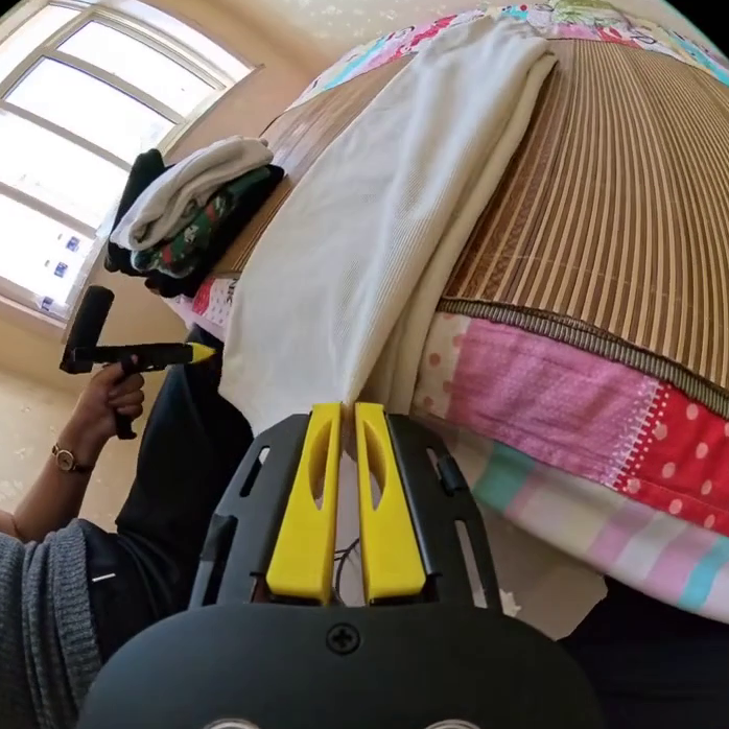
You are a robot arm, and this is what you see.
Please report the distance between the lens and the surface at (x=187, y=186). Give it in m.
~0.417m
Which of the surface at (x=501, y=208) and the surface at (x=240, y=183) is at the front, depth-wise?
The surface at (x=501, y=208)
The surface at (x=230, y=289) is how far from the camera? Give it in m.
~0.438m
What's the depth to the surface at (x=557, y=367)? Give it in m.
~0.141m
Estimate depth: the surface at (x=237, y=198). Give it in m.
~0.482m
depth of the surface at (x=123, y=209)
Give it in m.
~0.544m
